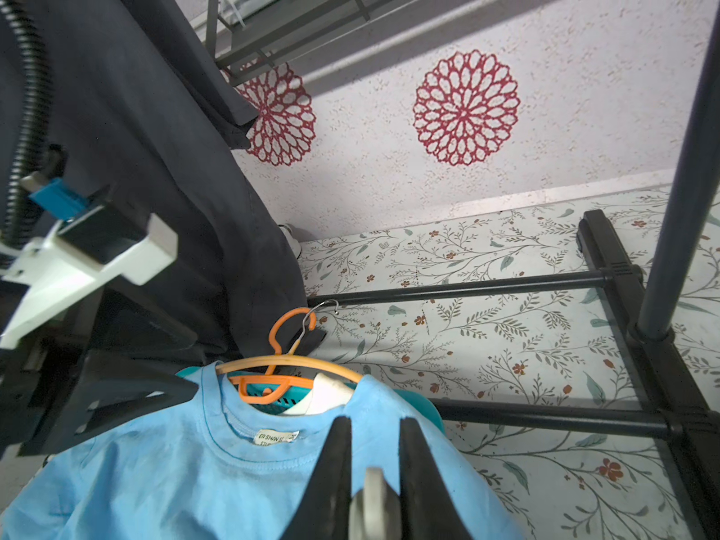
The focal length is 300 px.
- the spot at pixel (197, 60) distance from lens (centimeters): 40.5
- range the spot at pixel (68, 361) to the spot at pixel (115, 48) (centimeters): 34.3
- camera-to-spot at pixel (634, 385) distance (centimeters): 27.5
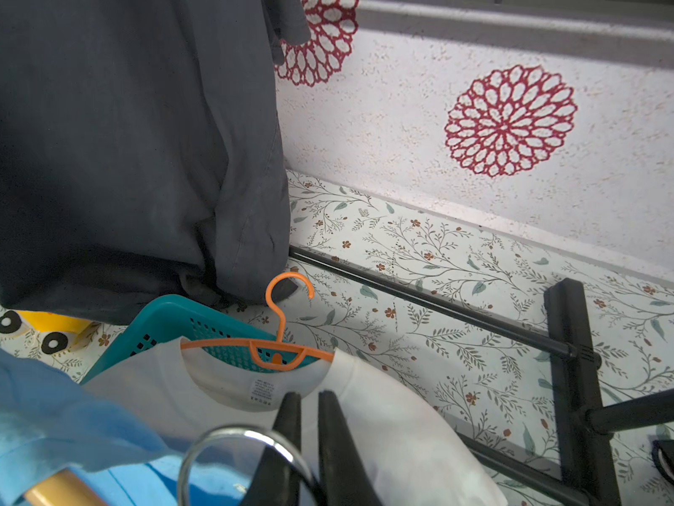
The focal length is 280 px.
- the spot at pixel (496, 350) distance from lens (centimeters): 43.2
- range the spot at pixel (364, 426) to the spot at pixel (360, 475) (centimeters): 22.4
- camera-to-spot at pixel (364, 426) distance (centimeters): 26.2
